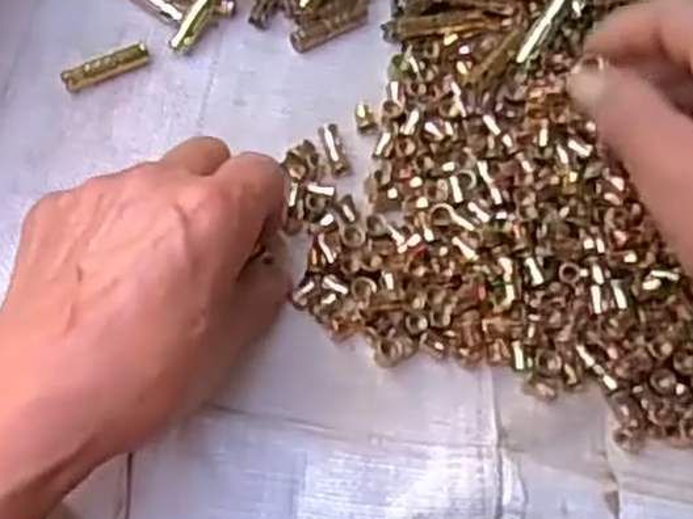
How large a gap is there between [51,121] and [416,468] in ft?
0.653

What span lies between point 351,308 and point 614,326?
0.101 m

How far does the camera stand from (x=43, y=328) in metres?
0.244

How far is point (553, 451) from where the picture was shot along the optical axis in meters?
0.340

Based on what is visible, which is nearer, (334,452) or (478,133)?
(334,452)

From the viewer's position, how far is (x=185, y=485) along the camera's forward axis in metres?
0.307

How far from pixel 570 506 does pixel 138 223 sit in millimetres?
186

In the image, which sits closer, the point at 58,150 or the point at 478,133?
the point at 58,150

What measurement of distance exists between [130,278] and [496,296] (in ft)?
0.501

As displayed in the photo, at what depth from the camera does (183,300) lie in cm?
25.6

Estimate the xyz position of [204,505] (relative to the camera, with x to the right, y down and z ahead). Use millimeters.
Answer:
(-50, 85, 308)

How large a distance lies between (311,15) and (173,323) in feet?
0.618

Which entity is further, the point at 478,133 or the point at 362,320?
the point at 478,133

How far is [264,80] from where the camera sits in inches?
14.91

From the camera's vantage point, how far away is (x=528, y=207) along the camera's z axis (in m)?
0.364

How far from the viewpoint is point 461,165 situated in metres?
0.371

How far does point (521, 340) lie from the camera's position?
0.347 metres

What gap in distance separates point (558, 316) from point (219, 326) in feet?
0.467

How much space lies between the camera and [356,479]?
1.046 feet

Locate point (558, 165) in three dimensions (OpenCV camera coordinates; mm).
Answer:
(87, -40, 375)

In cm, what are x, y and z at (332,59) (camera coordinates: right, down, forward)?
(-0.6, -9.2, 39.1)
